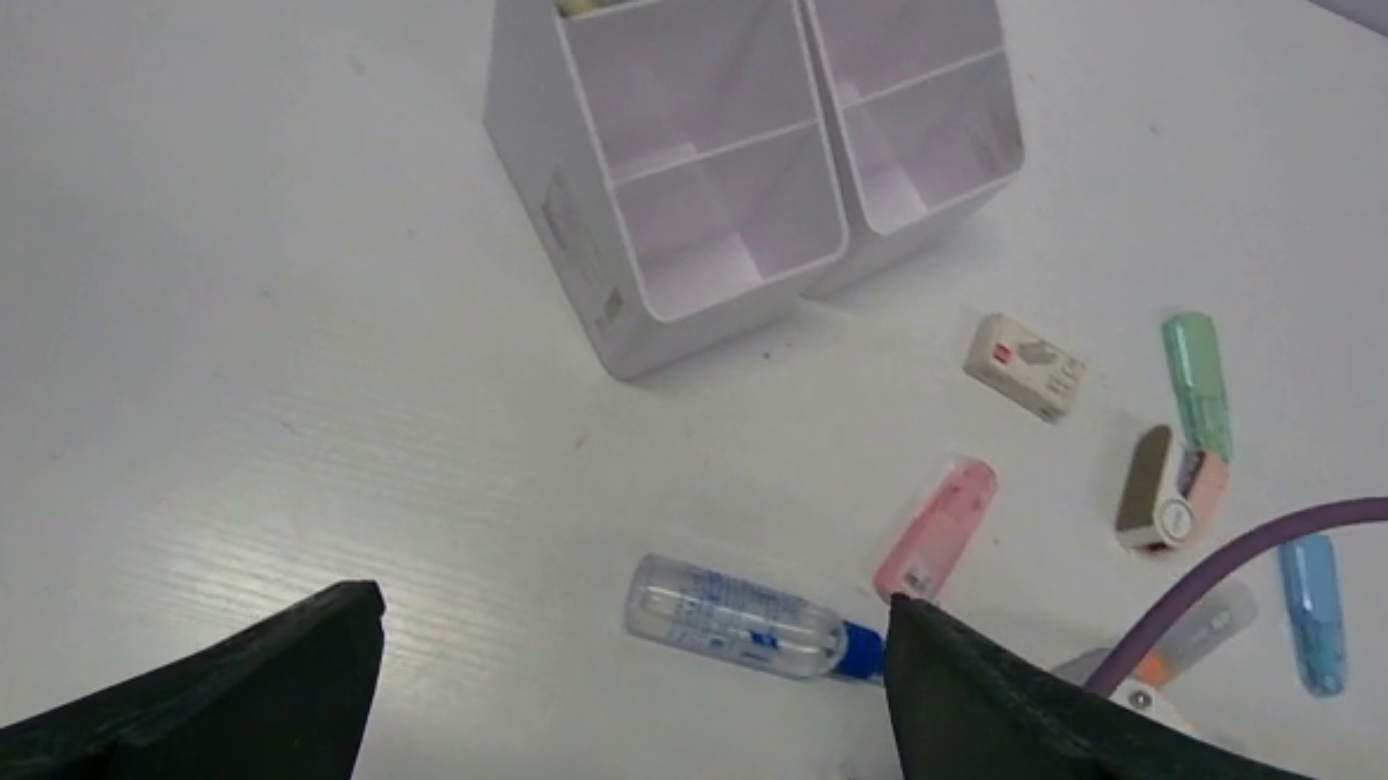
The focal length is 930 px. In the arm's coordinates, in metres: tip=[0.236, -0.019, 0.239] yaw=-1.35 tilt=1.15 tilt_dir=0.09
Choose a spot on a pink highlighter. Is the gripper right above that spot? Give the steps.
Pink highlighter: pixel (943, 526)
Going straight down, the gripper lands at: (481, 682)
Error right in the picture ~ 0.204 m
Error up in the picture ~ 0.075 m
Picture right, in the arm's axes = (cos(yaw), sin(yaw)) = (cos(-1.35), sin(-1.35)) = (0.219, -0.976)
Picture up, in the arm's axes = (-sin(yaw), cos(yaw)) = (0.976, 0.219)
Move = error right * picture right + error up * picture up = 0.204 * (0.219, -0.976) + 0.075 * (0.976, 0.219) = (0.118, -0.183) m
New position = tip + move = (0.236, -0.019) + (0.118, -0.183) = (0.354, -0.202) m
Length of the move = sqrt(0.118**2 + (-0.183)**2) = 0.218 m
Lined up (within 0.02 m)? 0.218 >= 0.02, so no
